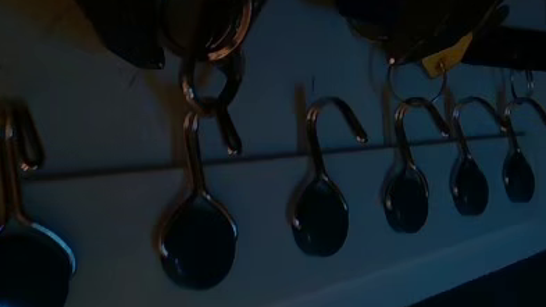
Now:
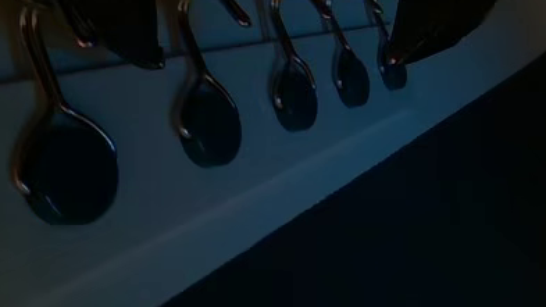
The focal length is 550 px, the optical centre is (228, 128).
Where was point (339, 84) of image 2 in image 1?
[455, 191]
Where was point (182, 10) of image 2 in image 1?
[311, 118]
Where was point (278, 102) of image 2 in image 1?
[388, 204]
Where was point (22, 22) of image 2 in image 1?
[186, 124]
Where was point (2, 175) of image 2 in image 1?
[149, 240]
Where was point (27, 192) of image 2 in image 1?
[165, 256]
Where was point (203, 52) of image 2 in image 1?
[324, 153]
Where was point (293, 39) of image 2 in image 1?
[414, 146]
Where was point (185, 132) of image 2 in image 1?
[297, 223]
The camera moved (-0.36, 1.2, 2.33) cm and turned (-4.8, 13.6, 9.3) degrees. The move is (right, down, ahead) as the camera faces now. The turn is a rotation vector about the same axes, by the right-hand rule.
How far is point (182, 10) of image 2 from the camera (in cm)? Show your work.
In image 1: (311, 118)
Lens distortion: small
Corrected for the turn = (311, 118) rotated by (4.8, -13.6, -9.3) degrees = (174, 69)
Parallax in y = 69 - 10 = 59 px
Pixels from centre = 69 - 128 = -59 px
Depth = (focal length * move down - pixels from centre * move ahead) / parallax = (550 * 1.2 - (-59) * 2.33) / 59 = (660 - (-137.47)) / 59 = 797.47 / 59 = 13.5 cm
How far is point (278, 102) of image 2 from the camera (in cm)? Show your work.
In image 1: (388, 204)
Lens distortion: small
Corrected for the turn = (388, 204) rotated by (4.8, -13.6, -9.3) degrees = (259, 140)
Parallax in y = 140 - 102 = 38 px
Pixels from centre = 140 - 128 = 12 px
Depth = (focal length * move down - pixels from centre * move ahead) / parallax = (550 * 1.2 - 12 * 2.33) / 38 = (660 - 27.96) / 38 = 632.04 / 38 = 16.6 cm
